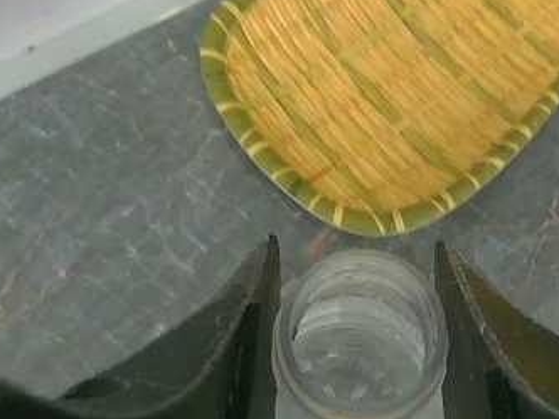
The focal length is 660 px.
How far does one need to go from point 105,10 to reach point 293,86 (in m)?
0.129

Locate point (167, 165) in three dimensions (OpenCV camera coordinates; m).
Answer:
(-0.059, -0.024, 0.367)

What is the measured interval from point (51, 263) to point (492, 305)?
0.293 meters

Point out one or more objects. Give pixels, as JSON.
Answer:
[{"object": "clear bottle", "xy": [359, 345]}]

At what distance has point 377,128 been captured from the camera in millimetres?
354

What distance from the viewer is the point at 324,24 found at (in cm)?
37.0

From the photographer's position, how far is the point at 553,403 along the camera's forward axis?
0.211ft

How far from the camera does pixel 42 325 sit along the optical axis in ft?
1.140

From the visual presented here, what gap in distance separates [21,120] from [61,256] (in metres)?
0.084

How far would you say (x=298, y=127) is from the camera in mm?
350

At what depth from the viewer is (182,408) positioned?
69 mm

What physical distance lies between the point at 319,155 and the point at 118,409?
0.282m

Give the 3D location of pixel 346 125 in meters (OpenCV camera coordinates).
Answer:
(0.037, -0.046, 0.355)

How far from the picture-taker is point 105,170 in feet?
1.212

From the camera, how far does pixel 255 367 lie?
0.098 meters

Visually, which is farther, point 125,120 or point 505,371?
point 125,120

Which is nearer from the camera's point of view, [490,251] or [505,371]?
[505,371]

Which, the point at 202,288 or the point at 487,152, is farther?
the point at 202,288
